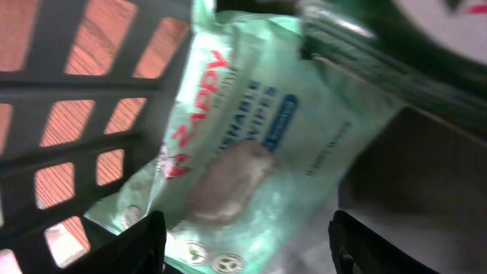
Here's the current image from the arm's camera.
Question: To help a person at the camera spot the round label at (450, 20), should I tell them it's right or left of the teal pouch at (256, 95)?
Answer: right

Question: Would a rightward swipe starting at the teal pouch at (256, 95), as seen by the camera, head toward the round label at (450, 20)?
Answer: yes

